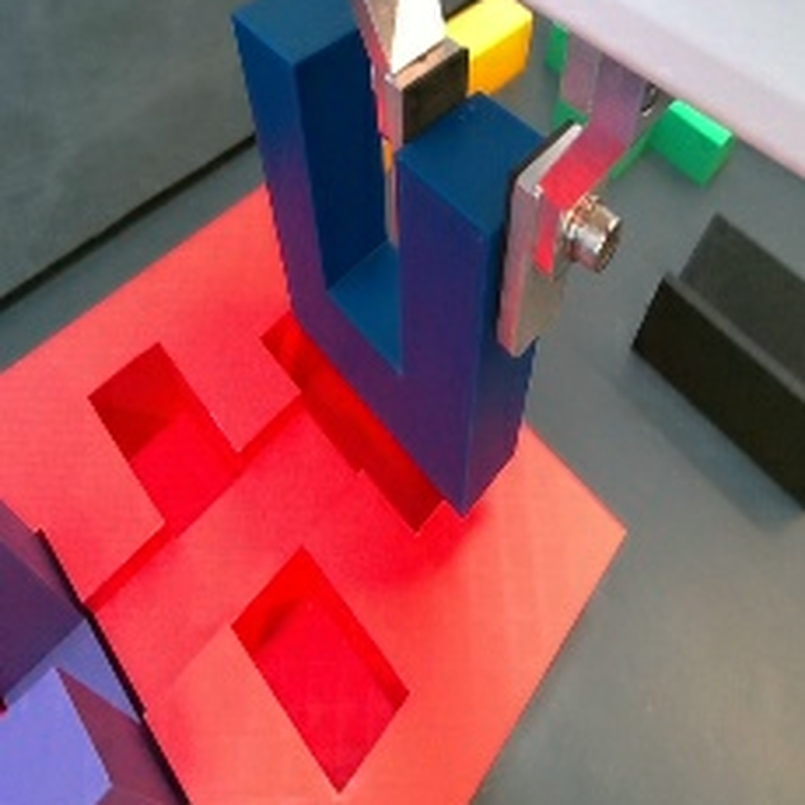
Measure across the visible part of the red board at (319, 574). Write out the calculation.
Real size ≈ 22.6 cm
Edge pixels: (80, 323), (492, 757)
Size in the image = √((492 - 80)² + (757 - 323)²) = 598 px
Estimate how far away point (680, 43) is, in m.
0.066
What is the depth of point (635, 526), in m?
0.291
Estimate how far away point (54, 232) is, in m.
0.324
